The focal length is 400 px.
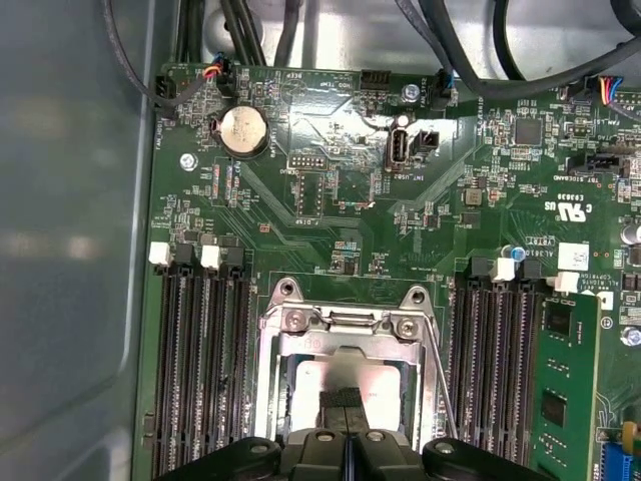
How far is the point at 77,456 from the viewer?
0.137 m

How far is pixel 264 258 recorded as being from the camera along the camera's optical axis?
0.171 metres

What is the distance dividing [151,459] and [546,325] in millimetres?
174

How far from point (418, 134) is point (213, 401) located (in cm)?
14.1

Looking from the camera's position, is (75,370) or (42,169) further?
(75,370)

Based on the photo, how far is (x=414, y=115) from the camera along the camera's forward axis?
0.564 ft

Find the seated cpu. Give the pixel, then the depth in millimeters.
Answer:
(315,379), 162 millimeters

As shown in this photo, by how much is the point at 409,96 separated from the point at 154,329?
0.485 feet

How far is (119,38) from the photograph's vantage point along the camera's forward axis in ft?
0.449

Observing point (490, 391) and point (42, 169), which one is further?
point (490, 391)

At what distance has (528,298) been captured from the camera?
0.535 feet

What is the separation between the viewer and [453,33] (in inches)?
5.14

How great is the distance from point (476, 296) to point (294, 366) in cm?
8.1

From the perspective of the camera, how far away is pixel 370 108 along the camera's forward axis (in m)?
0.172

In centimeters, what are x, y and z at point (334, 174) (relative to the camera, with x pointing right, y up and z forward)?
(0.7, 3.0, 17.2)

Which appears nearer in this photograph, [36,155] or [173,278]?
[36,155]

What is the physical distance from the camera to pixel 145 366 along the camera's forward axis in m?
0.169

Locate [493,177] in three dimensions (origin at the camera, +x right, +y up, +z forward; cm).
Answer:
(7.5, 2.9, 17.1)
